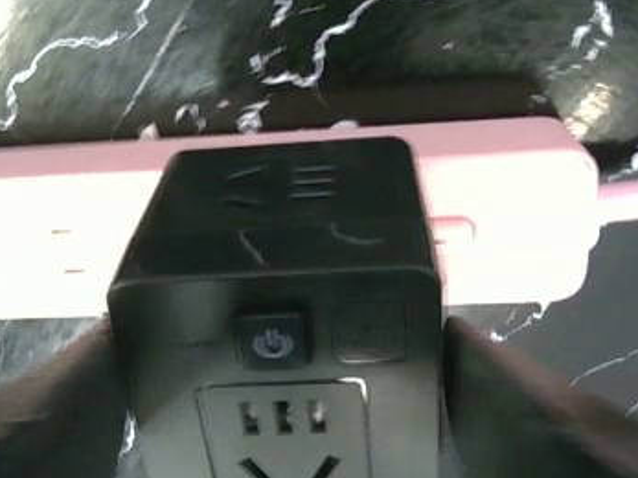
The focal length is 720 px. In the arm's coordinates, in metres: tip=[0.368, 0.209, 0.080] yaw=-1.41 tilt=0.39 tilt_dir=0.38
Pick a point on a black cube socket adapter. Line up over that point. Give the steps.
Black cube socket adapter: at (276, 293)
Where the gripper would land: (285, 331)
Offset right in the picture ~ 0.001 m
Offset up in the picture ~ 0.021 m
Picture right, in the arm's axes = (cos(yaw), sin(yaw)) = (cos(-1.41), sin(-1.41)) = (0.160, -0.987)
Picture up, in the arm's axes = (-sin(yaw), cos(yaw)) = (0.987, 0.160)
Move = offset right * picture right + offset up * picture up = 0.001 * (0.160, -0.987) + 0.021 * (0.987, 0.160) = (0.021, 0.002) m
New position = tip + move = (0.368, 0.209) + (0.021, 0.002) = (0.389, 0.211) m
Distance to move = sqrt(0.021**2 + 0.002**2) = 0.021 m
Already lined up (within 0.02 m)? 0.021 >= 0.02, so no
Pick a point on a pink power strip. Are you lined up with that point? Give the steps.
Pink power strip: at (15, 230)
Where the gripper would land: (285, 331)
Offset right in the picture ~ -0.078 m
Offset up in the picture ~ -0.002 m
Picture right, in the arm's axes = (cos(yaw), sin(yaw)) = (cos(-1.41), sin(-1.41)) = (0.160, -0.987)
Picture up, in the arm's axes = (-sin(yaw), cos(yaw)) = (0.987, 0.160)
Move = offset right * picture right + offset up * picture up = -0.078 * (0.160, -0.987) + (-0.002) * (0.987, 0.160) = (-0.014, 0.077) m
New position = tip + move = (0.368, 0.209) + (-0.014, 0.077) = (0.354, 0.286) m
Distance to move = sqrt((-0.014)**2 + 0.077**2) = 0.078 m
Lined up (within 0.02 m)? 0.078 >= 0.02, so no
